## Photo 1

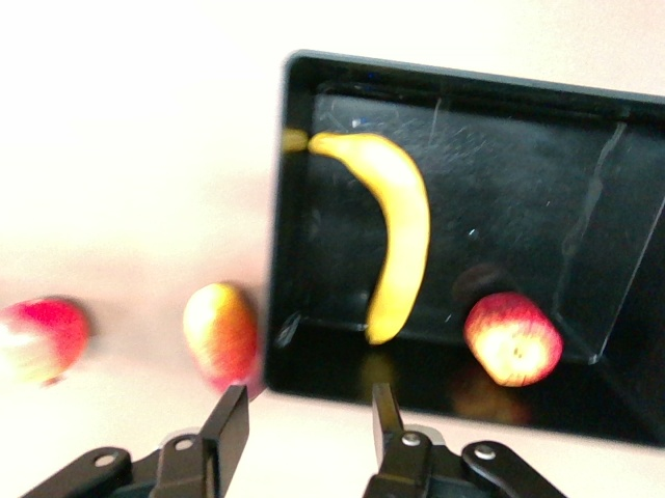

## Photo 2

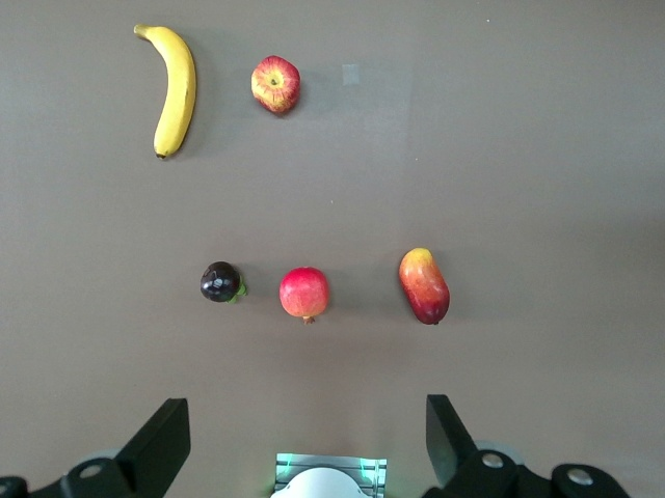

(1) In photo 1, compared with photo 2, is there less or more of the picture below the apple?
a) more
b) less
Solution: b
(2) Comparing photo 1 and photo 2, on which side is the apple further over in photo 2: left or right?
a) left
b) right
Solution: a
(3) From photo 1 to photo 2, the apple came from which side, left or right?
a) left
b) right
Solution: b
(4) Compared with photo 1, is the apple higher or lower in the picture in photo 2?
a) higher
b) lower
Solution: a
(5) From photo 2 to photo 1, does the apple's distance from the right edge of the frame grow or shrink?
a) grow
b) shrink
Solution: b
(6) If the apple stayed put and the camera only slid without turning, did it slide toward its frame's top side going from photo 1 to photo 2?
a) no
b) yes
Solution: a
